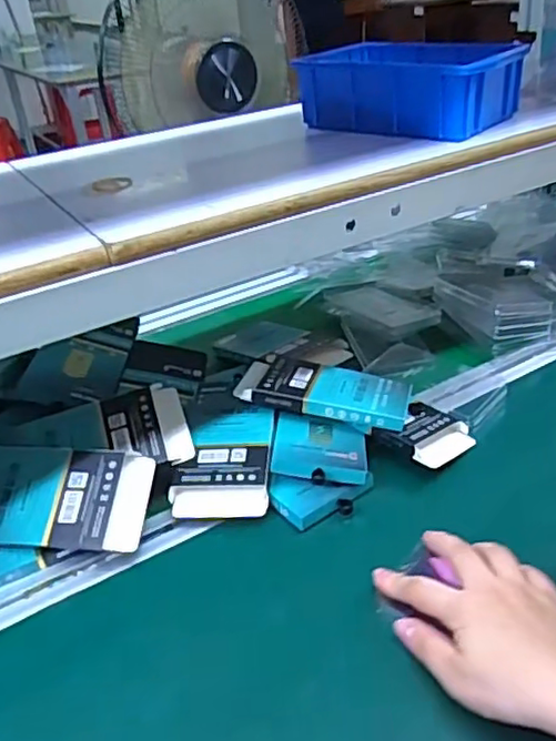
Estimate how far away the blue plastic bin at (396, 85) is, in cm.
69.1
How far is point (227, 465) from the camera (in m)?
0.579
